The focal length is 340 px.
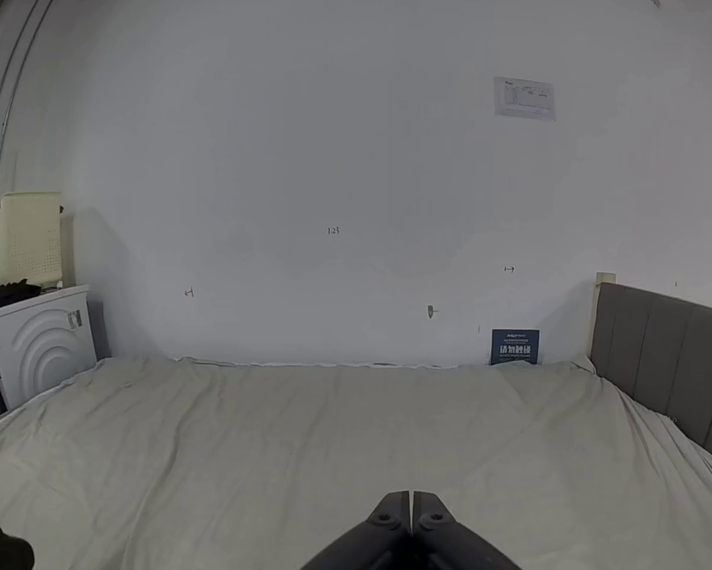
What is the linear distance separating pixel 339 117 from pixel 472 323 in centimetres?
88.7

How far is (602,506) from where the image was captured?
1.088 feet

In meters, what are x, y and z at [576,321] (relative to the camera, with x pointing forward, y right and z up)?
(1.049, 0.797, -0.109)

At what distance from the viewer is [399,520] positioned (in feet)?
0.258

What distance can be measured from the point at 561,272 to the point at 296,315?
980 mm

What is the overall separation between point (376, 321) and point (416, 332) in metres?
0.147

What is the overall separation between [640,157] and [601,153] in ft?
0.613

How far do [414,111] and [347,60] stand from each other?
1.122 ft

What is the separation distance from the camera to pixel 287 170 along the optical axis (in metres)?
1.216

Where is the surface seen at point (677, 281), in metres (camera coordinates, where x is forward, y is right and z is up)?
(0.934, 1.265, 0.086)

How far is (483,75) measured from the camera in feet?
3.423

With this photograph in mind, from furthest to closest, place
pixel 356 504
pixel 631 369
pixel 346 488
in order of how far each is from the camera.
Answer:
1. pixel 631 369
2. pixel 346 488
3. pixel 356 504

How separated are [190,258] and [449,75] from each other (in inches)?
47.77

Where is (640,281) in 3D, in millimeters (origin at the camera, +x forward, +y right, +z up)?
(978, 1065, 64)

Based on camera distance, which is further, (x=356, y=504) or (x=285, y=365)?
(x=285, y=365)

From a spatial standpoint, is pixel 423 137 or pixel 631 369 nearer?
pixel 631 369

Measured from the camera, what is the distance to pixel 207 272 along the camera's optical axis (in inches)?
51.96

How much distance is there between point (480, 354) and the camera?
3.714 feet

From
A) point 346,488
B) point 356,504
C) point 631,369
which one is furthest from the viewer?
point 631,369

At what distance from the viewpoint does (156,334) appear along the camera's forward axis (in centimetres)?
141.0

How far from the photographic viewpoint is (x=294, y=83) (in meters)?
1.179

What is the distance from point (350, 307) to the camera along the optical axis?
3.978 feet

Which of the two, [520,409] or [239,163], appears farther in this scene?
[239,163]
